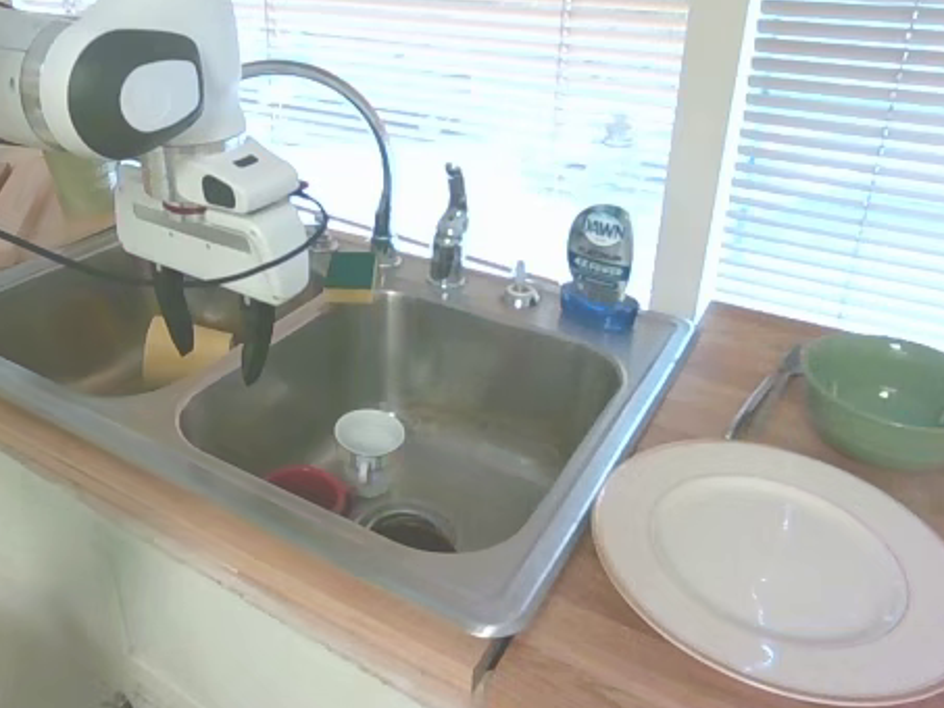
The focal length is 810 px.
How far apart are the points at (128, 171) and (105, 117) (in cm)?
20.8
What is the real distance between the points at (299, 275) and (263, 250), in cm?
4.3
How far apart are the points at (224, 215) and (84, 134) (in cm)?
13.4
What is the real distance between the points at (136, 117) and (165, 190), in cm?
11.0
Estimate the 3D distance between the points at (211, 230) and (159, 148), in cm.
11.5
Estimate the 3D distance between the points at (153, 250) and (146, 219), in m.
0.028
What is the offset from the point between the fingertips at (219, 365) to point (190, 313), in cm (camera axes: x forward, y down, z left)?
0.9, -4.8, 2.9
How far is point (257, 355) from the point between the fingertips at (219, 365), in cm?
6.1
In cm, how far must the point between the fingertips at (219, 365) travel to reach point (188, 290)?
7.5
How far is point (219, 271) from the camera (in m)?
0.665
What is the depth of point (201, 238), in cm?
66.6
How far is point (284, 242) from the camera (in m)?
0.625
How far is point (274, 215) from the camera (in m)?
0.624
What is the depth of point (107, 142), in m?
0.524
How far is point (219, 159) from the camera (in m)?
0.621
